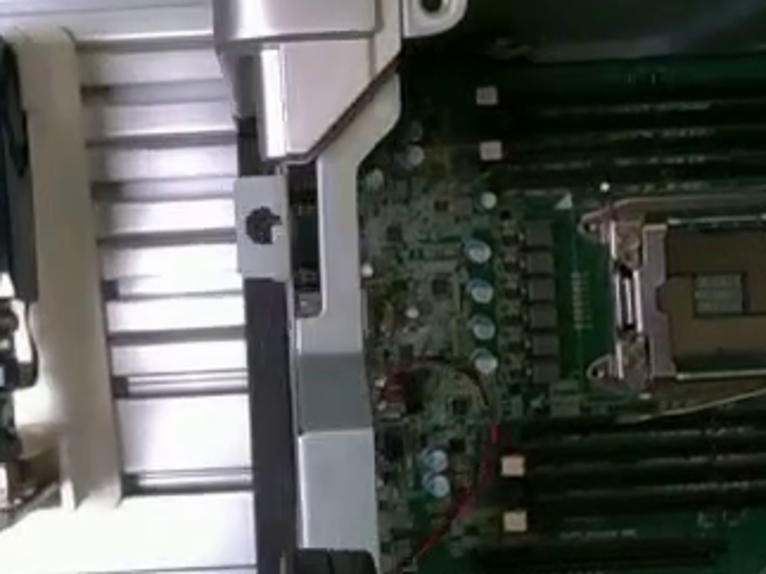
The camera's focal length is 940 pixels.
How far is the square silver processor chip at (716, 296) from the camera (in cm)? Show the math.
Physical size ≈ 6.9 cm
Edges: (711, 196), (720, 376)
Size in the image = √((720 - 711)² + (376 - 196)²) = 180 px
Depth = focal length · physical size / size in the image = 940 · 6.9 / 180 = 36.0 cm
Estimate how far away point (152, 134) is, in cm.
38.3
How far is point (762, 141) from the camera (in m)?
0.357
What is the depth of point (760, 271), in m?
0.355
